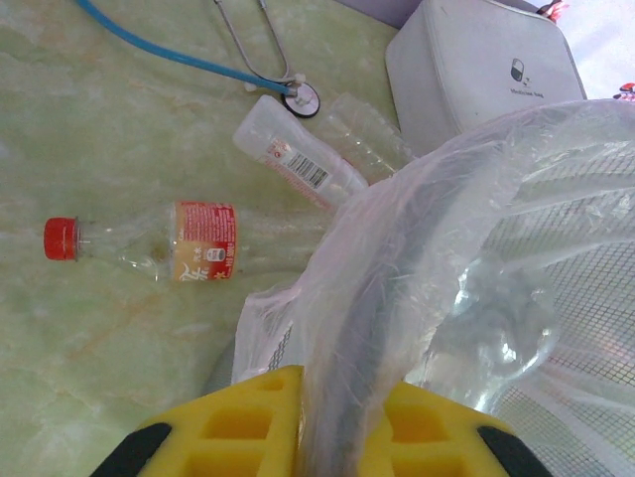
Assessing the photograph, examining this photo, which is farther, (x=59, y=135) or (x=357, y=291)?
(x=59, y=135)

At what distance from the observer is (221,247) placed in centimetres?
29.5

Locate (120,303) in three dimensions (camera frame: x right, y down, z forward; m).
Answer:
(-0.154, 0.051, 0.303)

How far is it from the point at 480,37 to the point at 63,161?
0.460m

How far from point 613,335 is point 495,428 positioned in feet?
0.592

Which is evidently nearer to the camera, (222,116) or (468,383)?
(468,383)

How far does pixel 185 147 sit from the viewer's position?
0.363 meters

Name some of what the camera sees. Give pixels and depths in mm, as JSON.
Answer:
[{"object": "stethoscope", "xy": [248, 70], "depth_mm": 418}, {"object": "red-capped bottle", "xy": [149, 248], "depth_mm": 321}]

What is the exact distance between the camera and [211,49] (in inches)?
15.99

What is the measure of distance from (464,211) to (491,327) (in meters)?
0.149

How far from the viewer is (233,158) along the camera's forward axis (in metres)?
0.381

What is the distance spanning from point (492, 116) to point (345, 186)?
0.634ft

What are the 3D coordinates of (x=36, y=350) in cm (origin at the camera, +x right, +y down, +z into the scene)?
(-19.9, 7.9, 27.3)

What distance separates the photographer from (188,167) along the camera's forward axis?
0.359 meters

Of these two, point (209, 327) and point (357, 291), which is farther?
point (209, 327)

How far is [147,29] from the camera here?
0.382 m

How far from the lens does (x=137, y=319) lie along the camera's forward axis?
0.305 metres

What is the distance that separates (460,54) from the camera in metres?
0.433
